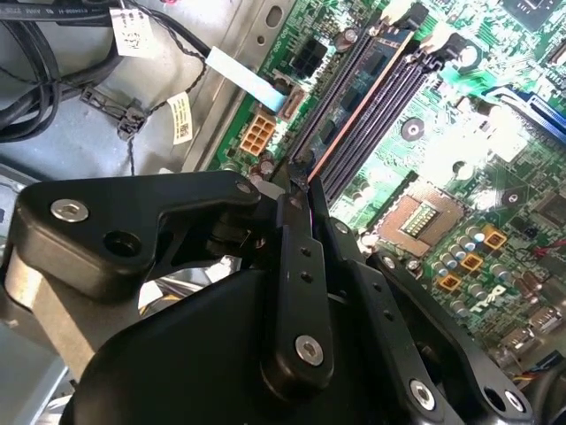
- Which is farther out, the point at column 274, row 130 or the point at column 493, row 302?
1) the point at column 274, row 130
2) the point at column 493, row 302
- 2
- Estimate, in the real 3D scene, the distance from the point at column 414, row 51 to the point at column 274, row 130. A rough figure will do.
- 3in
- In the actual world, the point at column 362, row 65 is how far from the point at column 256, row 66? A rough figure will do.
- 2in
